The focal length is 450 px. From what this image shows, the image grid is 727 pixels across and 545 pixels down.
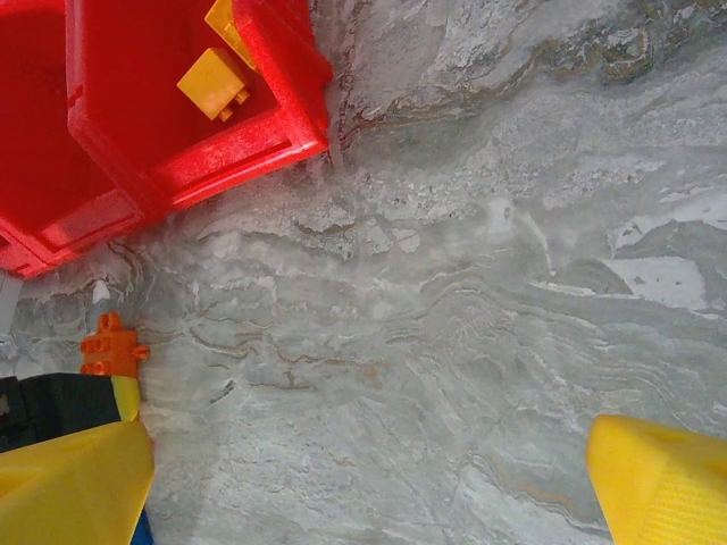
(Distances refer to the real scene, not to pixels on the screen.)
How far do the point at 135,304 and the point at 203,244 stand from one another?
0.08m

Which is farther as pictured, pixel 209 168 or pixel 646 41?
pixel 209 168

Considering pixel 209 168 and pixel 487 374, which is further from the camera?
pixel 209 168

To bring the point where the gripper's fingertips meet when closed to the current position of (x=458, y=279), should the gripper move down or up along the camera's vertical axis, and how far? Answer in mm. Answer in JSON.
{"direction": "up", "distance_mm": 32}

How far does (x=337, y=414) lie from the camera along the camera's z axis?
0.23 metres

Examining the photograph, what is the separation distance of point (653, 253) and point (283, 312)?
0.18 metres

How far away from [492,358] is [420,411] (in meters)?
0.04

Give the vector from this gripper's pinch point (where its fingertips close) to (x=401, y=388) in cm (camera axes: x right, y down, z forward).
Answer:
(1.7, 2.2, 12.6)

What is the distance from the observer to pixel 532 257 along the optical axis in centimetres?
19.7

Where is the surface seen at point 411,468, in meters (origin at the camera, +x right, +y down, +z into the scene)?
(0.022, 0.094, 0.212)

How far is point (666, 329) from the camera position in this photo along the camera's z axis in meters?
0.17

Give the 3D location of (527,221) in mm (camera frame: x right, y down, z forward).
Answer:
(73, -23, 200)

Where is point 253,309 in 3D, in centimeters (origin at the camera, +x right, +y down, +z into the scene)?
(-6.7, 2.2, 26.8)

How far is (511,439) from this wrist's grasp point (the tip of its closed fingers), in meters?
0.12

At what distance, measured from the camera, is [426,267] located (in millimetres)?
220

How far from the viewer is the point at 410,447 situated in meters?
0.21

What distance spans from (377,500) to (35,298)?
34.8 cm

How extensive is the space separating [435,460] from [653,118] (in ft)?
0.58

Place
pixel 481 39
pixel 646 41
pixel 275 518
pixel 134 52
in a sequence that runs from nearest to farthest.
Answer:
pixel 646 41, pixel 481 39, pixel 275 518, pixel 134 52

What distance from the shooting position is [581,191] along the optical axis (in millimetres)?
191

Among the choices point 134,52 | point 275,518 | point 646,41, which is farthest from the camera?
point 134,52

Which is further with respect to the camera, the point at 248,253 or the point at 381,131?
the point at 248,253

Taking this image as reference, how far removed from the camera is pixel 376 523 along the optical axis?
8.54 inches

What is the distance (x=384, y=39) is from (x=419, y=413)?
0.20 m

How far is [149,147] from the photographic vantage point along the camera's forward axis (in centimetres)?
25.9

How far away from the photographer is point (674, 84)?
179mm

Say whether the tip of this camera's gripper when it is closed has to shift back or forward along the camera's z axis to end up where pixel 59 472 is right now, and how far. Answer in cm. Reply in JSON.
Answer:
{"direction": "back", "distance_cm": 2.4}
